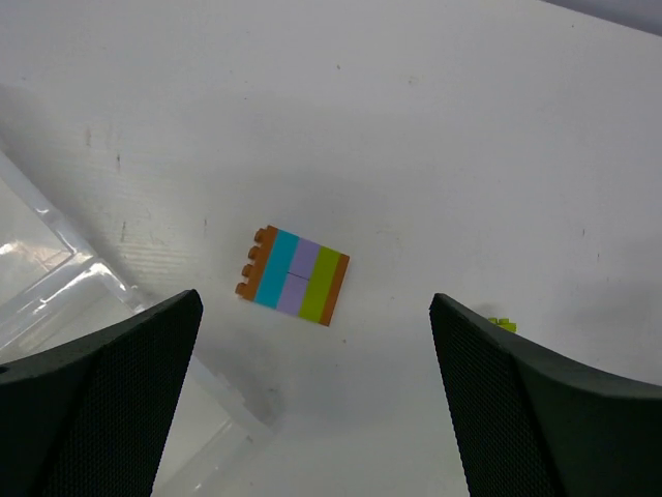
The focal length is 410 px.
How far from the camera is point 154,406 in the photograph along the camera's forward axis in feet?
0.37

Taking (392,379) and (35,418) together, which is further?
(392,379)

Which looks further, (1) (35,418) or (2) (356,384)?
(2) (356,384)

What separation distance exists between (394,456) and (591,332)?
0.28 m

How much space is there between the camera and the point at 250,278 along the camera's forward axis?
0.33 m

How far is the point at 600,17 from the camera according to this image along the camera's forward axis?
533 mm

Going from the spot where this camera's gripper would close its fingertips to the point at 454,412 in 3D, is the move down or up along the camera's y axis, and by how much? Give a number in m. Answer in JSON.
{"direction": "down", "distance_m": 0.031}

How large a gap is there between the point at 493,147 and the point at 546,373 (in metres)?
0.43

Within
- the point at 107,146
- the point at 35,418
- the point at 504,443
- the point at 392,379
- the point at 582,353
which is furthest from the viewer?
the point at 582,353

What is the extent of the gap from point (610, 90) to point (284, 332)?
526 millimetres

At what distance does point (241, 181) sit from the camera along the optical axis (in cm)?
36.4

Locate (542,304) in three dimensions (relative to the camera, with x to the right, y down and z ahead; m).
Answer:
(0.241, 0.061, 0.454)

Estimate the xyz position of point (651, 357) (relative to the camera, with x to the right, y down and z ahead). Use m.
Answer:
(0.402, 0.133, 0.500)

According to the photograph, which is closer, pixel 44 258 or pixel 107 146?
pixel 44 258

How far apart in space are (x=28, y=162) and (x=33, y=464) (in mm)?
326

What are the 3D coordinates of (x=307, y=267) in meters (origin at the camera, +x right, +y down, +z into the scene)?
(-0.018, 0.014, 0.343)

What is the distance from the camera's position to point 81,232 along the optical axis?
1.049 ft

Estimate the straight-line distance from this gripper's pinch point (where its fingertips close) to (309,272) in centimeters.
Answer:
19.4

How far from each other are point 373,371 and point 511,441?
307 mm

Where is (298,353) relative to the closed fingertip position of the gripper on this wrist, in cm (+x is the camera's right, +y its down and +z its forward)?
(-2.2, 7.4, 21.4)

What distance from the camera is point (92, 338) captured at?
3.87 inches

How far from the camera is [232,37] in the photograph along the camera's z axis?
37.5 centimetres

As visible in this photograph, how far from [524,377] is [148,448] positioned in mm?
97

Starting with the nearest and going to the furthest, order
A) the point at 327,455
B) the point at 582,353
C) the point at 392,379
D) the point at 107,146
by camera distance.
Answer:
1. the point at 107,146
2. the point at 327,455
3. the point at 392,379
4. the point at 582,353

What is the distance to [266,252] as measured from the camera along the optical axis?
0.33 metres

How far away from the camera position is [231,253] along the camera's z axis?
1.164 ft

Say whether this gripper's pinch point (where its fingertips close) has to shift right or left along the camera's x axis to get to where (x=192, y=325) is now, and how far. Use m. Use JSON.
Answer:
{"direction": "left", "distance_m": 0.043}
